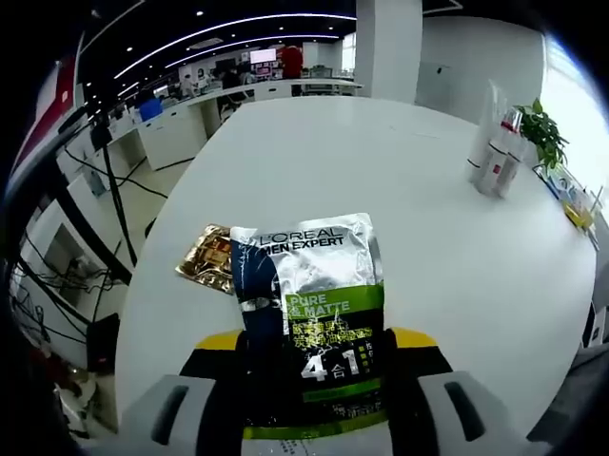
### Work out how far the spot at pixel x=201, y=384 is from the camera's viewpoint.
5.3 cm, roughly.

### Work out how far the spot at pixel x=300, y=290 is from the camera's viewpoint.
10.8 cm, roughly.

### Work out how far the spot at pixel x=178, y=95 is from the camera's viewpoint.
259.0 cm, roughly.

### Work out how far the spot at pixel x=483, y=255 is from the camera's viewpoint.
15.4 cm, roughly.

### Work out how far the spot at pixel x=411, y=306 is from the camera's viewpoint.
12.6 cm, roughly.

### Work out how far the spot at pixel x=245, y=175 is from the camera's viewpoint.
24.0 cm, roughly.

